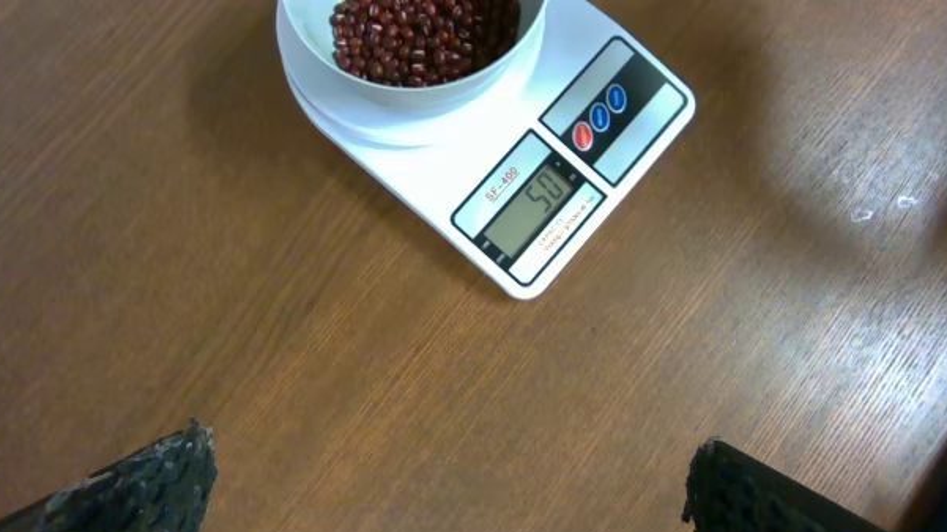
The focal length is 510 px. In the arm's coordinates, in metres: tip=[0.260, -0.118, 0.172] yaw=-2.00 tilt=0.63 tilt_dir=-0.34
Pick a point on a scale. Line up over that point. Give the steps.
Scale: pixel (516, 167)
Going straight down, the gripper lands at: (476, 405)
Offset right in the picture ≈ 0.021 m
Offset up in the picture ≈ 0.126 m
Picture right, in the arm's axes = (cos(yaw), sin(yaw)) = (cos(-2.00), sin(-2.00)) = (-0.416, -0.909)
Picture up, in the arm's axes = (-sin(yaw), cos(yaw)) = (0.909, -0.416)
Move = offset right * picture right + offset up * picture up = 0.021 * (-0.416, -0.909) + 0.126 * (0.909, -0.416) = (0.106, -0.072) m
Target = tip + move = (0.260, -0.118) + (0.106, -0.072) = (0.366, -0.190) m
Length of the move = sqrt(0.106^2 + (-0.072)^2) = 0.128 m
Lined up before moving (within 0.02 m)? 0.128 >= 0.02, so no
